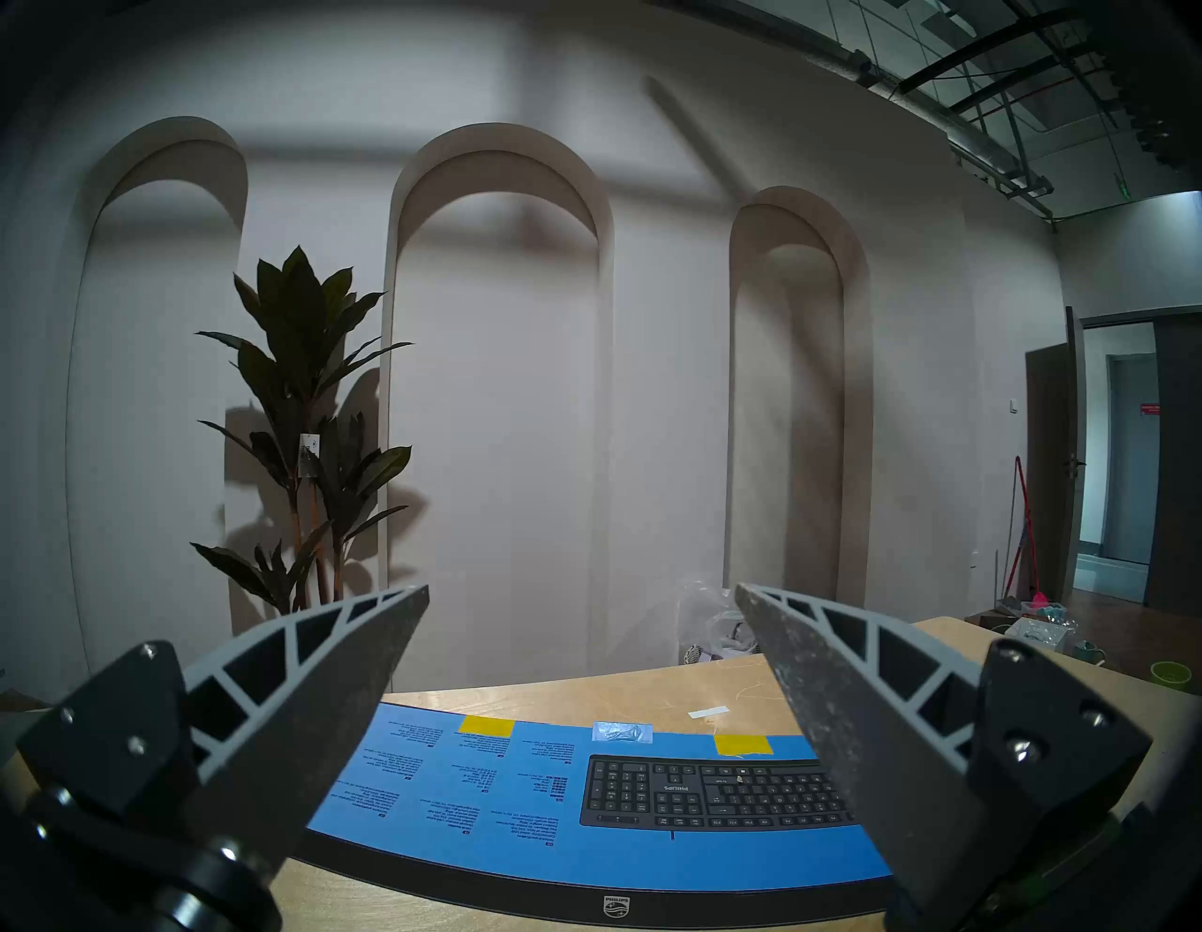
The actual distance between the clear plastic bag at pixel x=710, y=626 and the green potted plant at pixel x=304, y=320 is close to 155.4 centimetres.
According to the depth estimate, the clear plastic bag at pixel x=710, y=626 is 155.1 centimetres from the camera.
